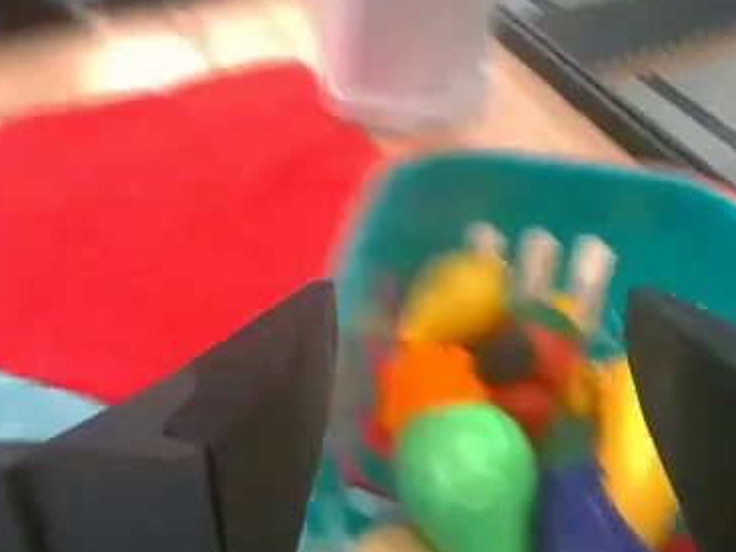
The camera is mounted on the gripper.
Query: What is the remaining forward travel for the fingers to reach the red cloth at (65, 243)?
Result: ~23.5 centimetres
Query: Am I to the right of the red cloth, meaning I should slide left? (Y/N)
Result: Y
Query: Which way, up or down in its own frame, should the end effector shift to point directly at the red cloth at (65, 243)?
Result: down
